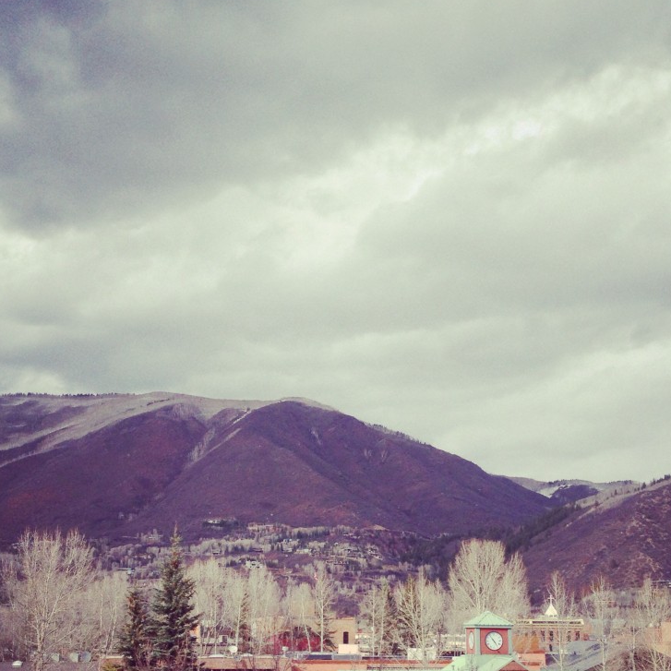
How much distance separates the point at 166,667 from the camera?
49222mm

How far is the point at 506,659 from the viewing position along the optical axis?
5401 cm

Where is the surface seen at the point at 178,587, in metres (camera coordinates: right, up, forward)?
(-9.49, -15.24, 55.18)

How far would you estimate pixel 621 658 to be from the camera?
7388 cm

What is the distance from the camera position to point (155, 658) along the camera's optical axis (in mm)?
53700

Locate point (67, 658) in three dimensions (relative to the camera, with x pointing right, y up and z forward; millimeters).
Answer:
(-23097, -27874, 78408)

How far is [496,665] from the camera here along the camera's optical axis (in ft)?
176

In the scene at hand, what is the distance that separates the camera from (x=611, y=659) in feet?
248

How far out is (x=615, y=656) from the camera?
7591 centimetres

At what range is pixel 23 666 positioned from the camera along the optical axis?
70.0 m

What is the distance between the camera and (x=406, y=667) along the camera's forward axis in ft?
197
